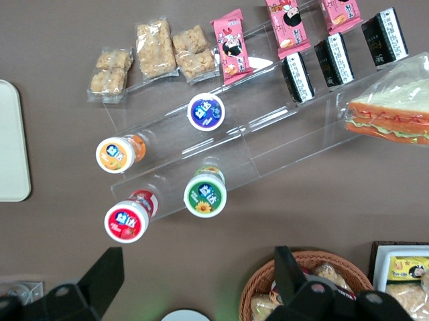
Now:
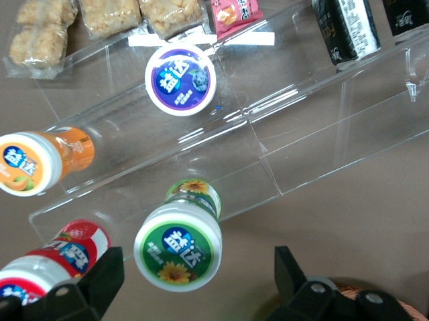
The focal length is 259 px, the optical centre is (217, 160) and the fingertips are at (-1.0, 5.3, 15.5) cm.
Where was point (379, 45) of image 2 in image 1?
[314, 95]
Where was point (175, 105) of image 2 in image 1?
[203, 125]
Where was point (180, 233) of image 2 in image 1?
[207, 186]
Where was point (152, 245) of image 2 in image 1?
[193, 192]
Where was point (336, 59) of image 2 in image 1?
[293, 100]
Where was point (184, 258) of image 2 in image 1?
[208, 199]
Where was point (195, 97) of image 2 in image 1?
[213, 121]
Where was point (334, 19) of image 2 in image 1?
[289, 80]
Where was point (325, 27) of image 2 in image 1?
[287, 82]
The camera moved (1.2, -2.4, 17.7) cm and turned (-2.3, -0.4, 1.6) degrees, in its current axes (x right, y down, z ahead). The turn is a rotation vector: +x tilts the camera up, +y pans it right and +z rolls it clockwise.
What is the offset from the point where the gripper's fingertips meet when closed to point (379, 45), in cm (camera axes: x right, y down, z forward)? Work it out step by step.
Same point in image 1: (314, 95)
Lens distortion: small
Corrected for the turn = (314, 95) rotated by (2.3, 0.4, -1.6) degrees = (315, 81)
Shift in x = 315 - 379 = -64 px
Pixels from centre = 315 - 217 = 98 px
Depth = (focal length * move right - pixels from centre * move ahead) / shift = (259 * 1.2 - 98 * 17.7) / (-64) = (310.8 - 1734.6) / (-64) = -1423.8 / (-64) = 22.2 cm
Right of the camera: about 14.1 cm
Down from the camera: about -10.0 cm
Offset = (right, down, depth) - fingertips = (14.1, -10.0, 22.2) - (-1.0, 5.3, 15.5) = (15.1, -15.3, 6.7) cm
If I closed now, would that point be between the fingertips? no
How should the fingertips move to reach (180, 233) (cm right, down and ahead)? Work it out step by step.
Same point in image 1: (207, 186)
Lens distortion: small
Corrected for the turn = (207, 186) rotated by (2.3, 0.4, -1.6) degrees = (209, 176)
Shift in y = 176 - 233 = -57 px
Pixels from centre = 176 - 160 = 16 px
Depth = (focal length * move down - pixels from centre * move ahead) / shift = (259 * (-2.4) - 16 * 17.7) / (-57) = (-621.6 - 283.2) / (-57) = -904.8 / (-57) = 15.9 cm
Right of the camera = (x - centre x) * depth / focal length = (180 - 217) * 15.9 / 259 = -2.3 cm
Down from the camera = (y - centre y) * depth / focal length = (233 - 160) * 15.9 / 259 = 4.5 cm
Offset = (right, down, depth) - fingertips = (-2.3, 4.5, 15.9) - (-1.0, 5.3, 15.5) = (-1.3, -0.8, 0.4) cm
If I closed now, would that point be between the fingertips? maybe
